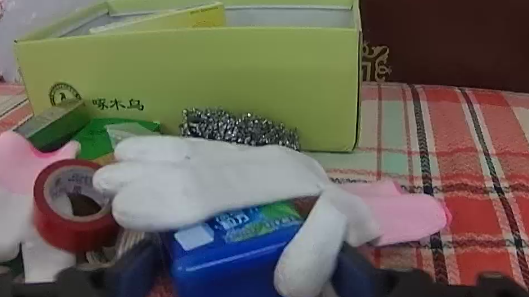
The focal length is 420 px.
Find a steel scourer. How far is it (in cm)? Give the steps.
Position in the image: (240, 125)
Endpoints: (182, 119), (298, 136)
Span in the image = √((298 − 182)² + (136 − 119)²) = 117 px
Physical span ≈ 7.7 cm
Distance = focal length × physical span ÷ span in the image = 420 × 7.7 ÷ 117 = 27.6 cm
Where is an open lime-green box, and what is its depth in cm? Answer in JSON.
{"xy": [196, 63], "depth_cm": 27.4}
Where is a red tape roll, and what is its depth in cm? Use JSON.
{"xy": [72, 209], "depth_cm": 18.9}
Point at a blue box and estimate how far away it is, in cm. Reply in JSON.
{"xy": [234, 277], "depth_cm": 12.9}
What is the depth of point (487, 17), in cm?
34.9
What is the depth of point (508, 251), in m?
0.19
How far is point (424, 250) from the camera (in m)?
0.20
